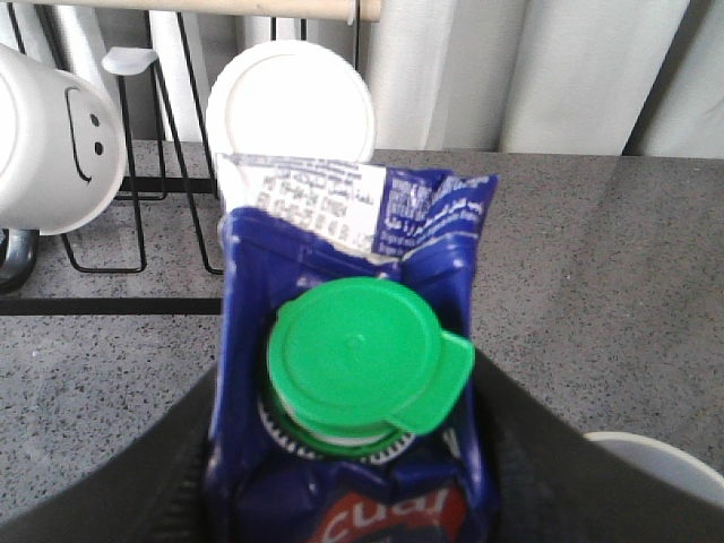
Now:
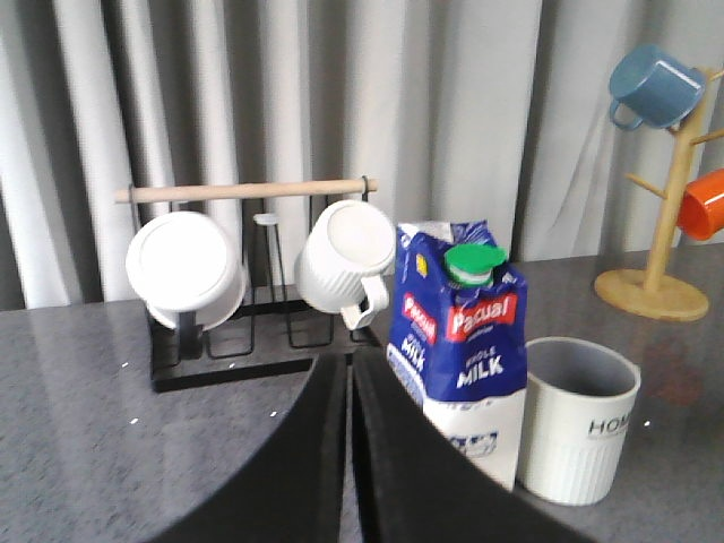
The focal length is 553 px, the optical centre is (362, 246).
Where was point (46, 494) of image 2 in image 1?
out of view
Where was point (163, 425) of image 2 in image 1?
out of view
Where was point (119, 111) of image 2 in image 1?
out of view
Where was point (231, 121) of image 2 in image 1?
out of view
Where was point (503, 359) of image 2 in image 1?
out of view
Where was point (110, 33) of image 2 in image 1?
out of view
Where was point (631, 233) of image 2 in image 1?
out of view
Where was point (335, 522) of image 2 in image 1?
on the gripper
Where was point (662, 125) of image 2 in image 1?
out of view
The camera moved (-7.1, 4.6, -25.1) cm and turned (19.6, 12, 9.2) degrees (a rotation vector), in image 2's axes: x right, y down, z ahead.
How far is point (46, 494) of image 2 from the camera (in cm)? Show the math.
Match in image 1: out of view, so can't triangulate
Estimated depth ≈ 39.6 cm
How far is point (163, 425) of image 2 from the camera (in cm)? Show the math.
Match in image 1: out of view, so can't triangulate
Estimated depth ≈ 46.7 cm
